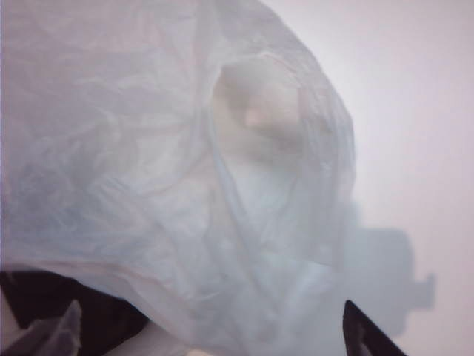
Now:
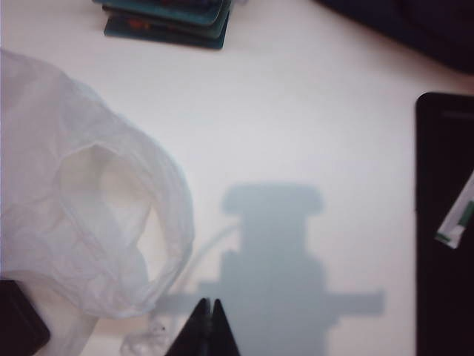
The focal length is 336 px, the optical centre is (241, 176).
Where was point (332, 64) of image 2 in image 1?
out of view
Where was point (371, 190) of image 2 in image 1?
out of view
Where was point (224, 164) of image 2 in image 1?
[416, 118]
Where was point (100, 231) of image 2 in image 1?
[224, 185]
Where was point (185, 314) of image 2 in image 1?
[331, 323]
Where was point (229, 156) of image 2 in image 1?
[426, 108]
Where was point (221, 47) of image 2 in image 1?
out of view
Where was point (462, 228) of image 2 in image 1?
out of view
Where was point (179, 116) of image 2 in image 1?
[356, 33]
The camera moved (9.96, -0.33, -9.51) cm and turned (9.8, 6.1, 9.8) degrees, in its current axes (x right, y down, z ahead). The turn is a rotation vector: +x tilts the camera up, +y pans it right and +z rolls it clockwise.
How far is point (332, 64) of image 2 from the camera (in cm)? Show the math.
Same point in image 1: out of view, so can't triangulate
Depth ≈ 35.0 cm
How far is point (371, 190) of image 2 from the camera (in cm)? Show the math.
Same point in image 1: out of view, so can't triangulate
Depth ≈ 31.6 cm
